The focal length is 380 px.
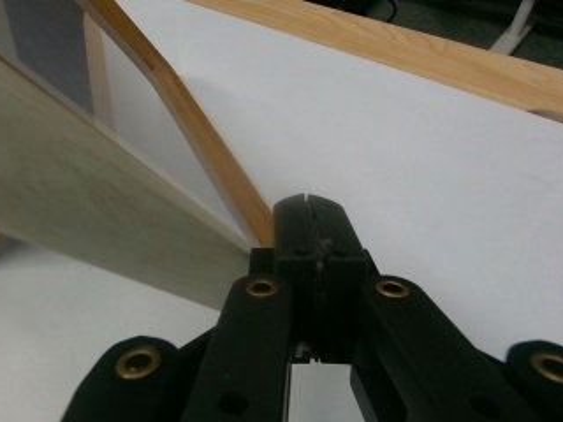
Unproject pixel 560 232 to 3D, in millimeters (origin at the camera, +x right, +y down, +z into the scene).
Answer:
(153, 12, 214)

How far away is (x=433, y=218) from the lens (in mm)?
223

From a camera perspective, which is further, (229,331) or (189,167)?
(189,167)

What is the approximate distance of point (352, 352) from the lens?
8.3 cm

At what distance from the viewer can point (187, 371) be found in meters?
0.061

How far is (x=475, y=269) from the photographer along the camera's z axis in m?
0.203

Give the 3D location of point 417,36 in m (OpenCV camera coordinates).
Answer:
(0.134, -0.173, 0.381)

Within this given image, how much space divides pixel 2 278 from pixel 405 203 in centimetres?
23.7

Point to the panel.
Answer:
[27,176]

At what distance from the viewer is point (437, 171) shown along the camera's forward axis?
0.246 m

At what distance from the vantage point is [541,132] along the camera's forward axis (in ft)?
0.867

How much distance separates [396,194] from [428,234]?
3.2 cm

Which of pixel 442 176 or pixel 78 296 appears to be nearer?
pixel 78 296

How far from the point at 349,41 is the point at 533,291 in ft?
0.934

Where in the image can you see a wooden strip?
(185,123)

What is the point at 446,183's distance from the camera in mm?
239

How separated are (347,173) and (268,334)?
0.197 metres

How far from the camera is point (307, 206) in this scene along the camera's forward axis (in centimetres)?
11.1
